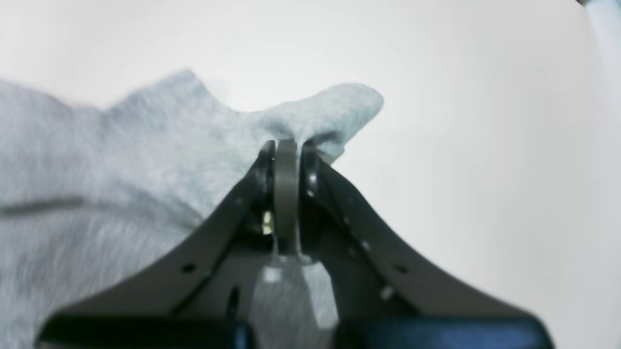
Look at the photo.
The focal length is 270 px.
The picture puts the point at (85, 333) at a depth of 0.04 m.
The picture puts the point at (416, 297) at a depth of 0.05 m.
The picture puts the point at (198, 253) at a depth of 0.06 m.
The picture puts the point at (394, 281) at a depth of 0.06 m.
The picture puts the point at (212, 291) at a depth of 0.06 m.
